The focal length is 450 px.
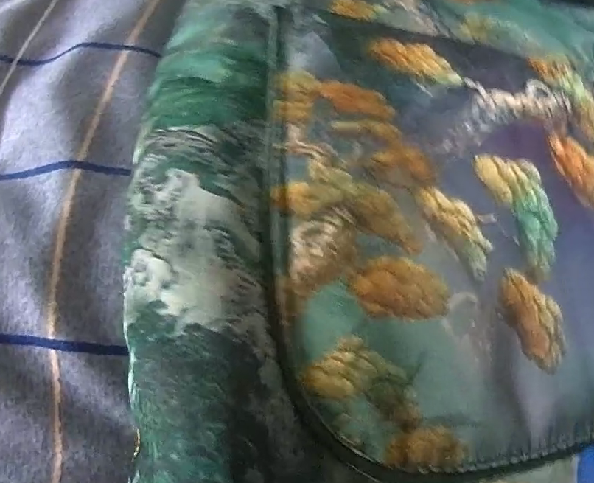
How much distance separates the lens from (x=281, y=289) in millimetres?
92

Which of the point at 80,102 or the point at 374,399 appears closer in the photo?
the point at 374,399

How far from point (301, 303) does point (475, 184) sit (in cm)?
5.8

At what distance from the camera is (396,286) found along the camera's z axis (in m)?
0.097

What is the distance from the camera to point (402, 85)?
0.125 metres

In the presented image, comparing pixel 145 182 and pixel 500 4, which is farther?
pixel 500 4

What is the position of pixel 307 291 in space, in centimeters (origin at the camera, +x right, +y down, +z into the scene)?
(0.2, 1.0, 9.3)

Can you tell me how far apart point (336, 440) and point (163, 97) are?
0.096m

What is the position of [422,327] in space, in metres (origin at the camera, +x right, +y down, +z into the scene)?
(0.027, 0.018, 0.093)

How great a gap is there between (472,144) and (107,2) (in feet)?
0.501

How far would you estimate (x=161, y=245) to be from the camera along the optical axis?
0.093m

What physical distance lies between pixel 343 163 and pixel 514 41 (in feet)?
0.348

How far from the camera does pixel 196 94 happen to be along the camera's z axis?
0.373ft

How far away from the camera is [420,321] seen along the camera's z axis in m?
0.094

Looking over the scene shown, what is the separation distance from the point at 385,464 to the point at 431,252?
0.160 feet

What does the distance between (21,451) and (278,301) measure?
0.075 m

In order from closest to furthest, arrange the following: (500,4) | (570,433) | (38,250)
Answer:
(570,433) < (38,250) < (500,4)

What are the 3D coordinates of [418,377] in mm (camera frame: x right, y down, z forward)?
(25, 28, 90)

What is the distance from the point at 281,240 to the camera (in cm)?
9.6

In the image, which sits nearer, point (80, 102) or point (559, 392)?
point (559, 392)

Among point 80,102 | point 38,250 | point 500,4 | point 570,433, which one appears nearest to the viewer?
point 570,433

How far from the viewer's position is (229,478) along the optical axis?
7.3cm

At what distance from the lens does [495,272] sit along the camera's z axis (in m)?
0.102
